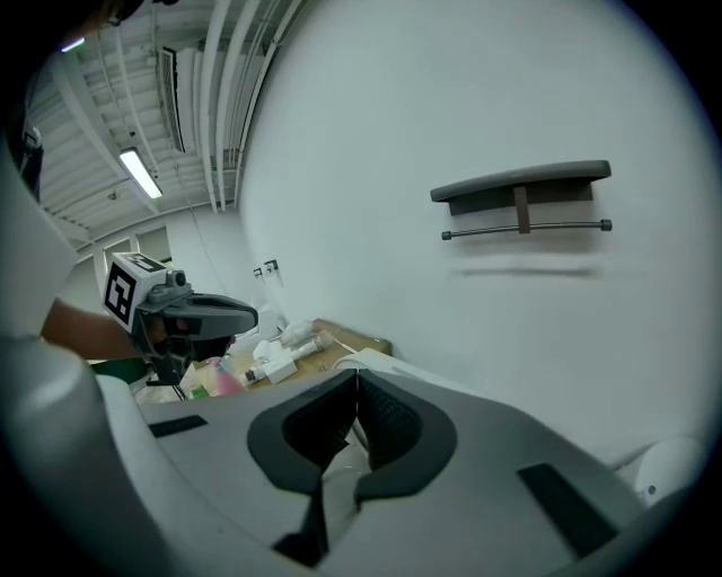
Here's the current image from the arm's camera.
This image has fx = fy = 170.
Q1. Judge whether the spot at [508, 299] lies more than 50 centimeters away from the camera. Answer in JSON.
A1. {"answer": false}

Q2. How far does the spot at [275, 168] sit from the spot at [508, 299] in centimeters? A rough figure will do. Answer in JSON.
A2. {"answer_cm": 141}

Q3. Is the spot at [387, 246] nearer to the point the photo was taken from than the spot at [232, 185]? Answer in JSON.
A3. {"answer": true}

Q4. In the actual world, the spot at [415, 239] is how far from the spot at [232, 185] in centimeters? A rough figure will do. Answer in JSON.
A4. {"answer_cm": 383}

Q5. Can you estimate how far the spot at [240, 153] is from the spot at [387, 246] in centimeters? A rough figure will do. Answer in JSON.
A5. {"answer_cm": 231}

Q6. I'm trying to tell which is farther from the camera, the spot at [275, 168] or the spot at [396, 205]. Answer in JSON.
A6. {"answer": "spot at [275, 168]"}

